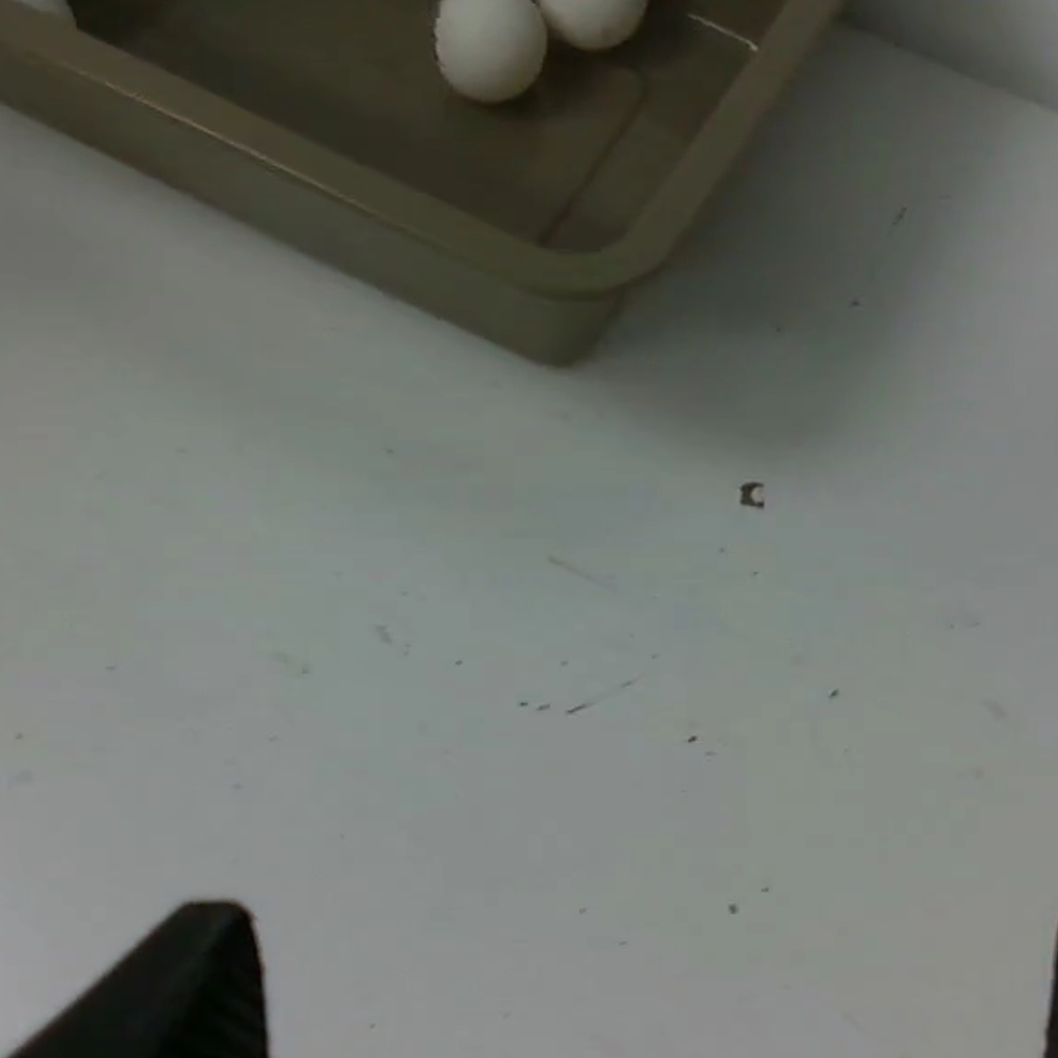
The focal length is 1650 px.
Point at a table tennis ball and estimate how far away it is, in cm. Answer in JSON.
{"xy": [487, 17], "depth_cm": 56.3}
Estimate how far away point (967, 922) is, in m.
0.470
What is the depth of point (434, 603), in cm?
50.8
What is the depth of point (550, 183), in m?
0.579
